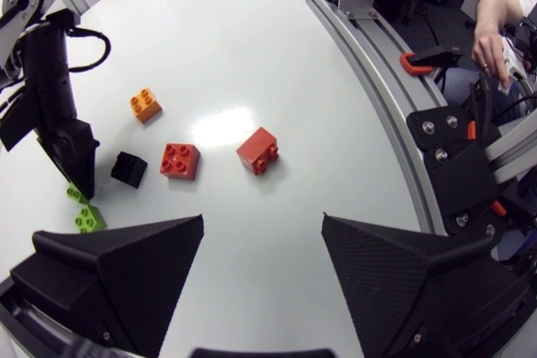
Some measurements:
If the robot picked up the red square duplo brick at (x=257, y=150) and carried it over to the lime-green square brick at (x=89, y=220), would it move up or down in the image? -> down
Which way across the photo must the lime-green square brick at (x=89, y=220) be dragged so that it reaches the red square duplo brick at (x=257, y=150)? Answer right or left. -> right
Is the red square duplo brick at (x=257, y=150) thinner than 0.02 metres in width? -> Nope.
